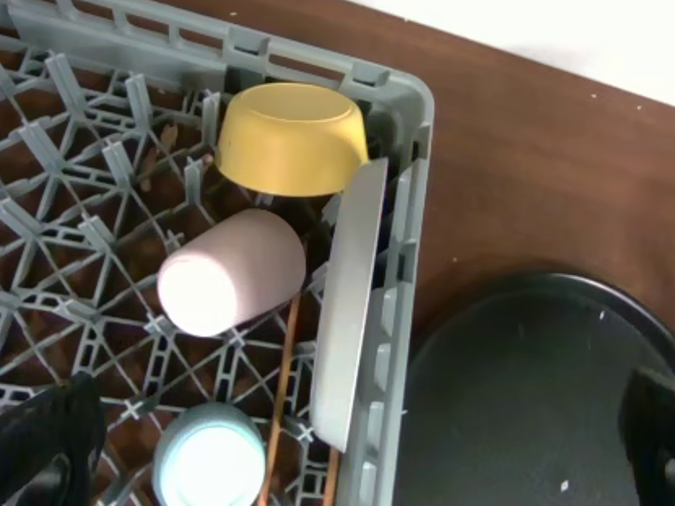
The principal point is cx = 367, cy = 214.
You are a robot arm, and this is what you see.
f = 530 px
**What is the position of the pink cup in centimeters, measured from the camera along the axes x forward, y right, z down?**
(33.1, -8.4, 3.7)

